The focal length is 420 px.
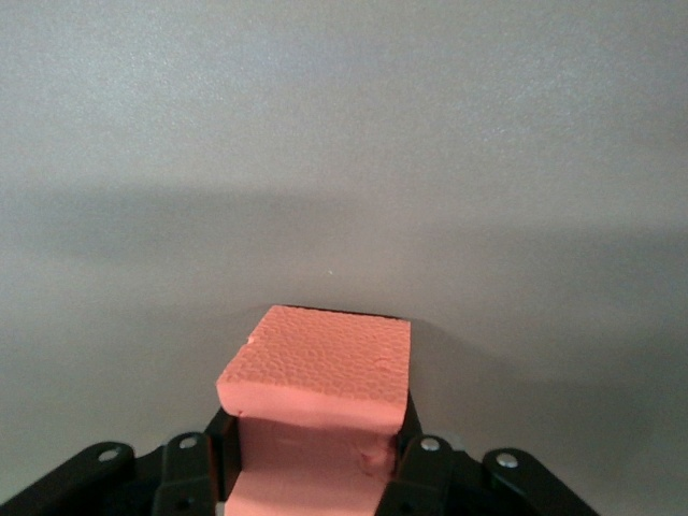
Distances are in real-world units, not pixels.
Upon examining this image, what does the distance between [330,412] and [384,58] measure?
128 mm

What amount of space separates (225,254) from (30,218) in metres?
0.091

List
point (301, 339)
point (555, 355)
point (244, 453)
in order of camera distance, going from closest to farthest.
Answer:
point (244, 453) < point (301, 339) < point (555, 355)

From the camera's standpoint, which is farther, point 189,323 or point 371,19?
point 189,323

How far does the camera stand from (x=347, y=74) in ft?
0.522

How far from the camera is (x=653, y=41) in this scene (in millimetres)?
147

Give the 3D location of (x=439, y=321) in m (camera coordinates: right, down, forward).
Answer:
(0.039, 0.025, 0.179)

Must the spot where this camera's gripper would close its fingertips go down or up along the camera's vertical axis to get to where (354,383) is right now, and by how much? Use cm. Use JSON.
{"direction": "up", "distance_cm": 2.3}

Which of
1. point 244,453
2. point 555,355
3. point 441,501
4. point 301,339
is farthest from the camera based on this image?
point 555,355

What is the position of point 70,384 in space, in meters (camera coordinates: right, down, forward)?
(-0.137, 0.060, 0.205)

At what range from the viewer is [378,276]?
0.177 m

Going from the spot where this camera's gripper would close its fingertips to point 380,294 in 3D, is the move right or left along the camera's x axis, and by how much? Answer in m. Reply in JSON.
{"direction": "right", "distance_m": 0.024}

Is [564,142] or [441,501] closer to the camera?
[441,501]

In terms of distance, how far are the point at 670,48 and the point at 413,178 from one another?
100 mm

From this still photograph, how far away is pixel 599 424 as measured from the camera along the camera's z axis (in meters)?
0.183

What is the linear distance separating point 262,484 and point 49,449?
5.89 inches

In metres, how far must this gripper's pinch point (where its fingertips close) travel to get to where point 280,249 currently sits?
0.071

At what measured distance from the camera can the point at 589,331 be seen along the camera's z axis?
0.174 meters

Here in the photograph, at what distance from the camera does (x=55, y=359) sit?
0.202 metres

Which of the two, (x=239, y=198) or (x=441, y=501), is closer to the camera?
(x=441, y=501)

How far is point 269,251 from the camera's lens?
0.586 feet

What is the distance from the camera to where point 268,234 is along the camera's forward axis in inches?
6.96

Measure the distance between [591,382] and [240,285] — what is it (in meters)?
0.159

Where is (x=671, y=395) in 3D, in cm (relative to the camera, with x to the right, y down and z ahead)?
(13.9, 5.7, 17.7)

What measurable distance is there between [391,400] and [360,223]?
0.243ft

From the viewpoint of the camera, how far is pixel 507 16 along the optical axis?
15.0 centimetres

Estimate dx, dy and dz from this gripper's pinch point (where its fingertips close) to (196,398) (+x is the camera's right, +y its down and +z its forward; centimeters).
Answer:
(-6.3, 0.3, 3.6)
